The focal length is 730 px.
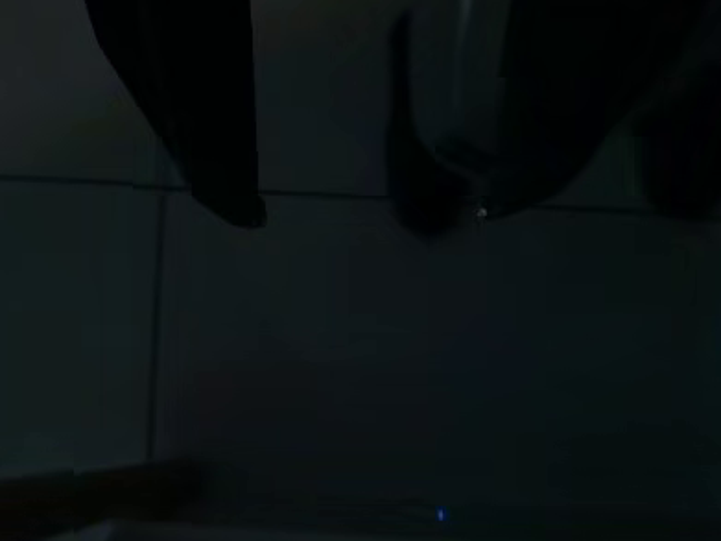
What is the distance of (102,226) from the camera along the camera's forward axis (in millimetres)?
624

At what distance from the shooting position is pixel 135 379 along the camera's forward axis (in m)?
0.622

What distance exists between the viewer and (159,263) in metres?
0.625

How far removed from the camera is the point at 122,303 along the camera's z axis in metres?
0.623

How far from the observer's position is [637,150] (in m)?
0.652

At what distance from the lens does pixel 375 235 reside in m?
0.642

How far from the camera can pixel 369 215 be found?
642 mm

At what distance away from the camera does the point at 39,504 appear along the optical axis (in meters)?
0.403

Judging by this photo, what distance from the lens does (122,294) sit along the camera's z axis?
0.623m
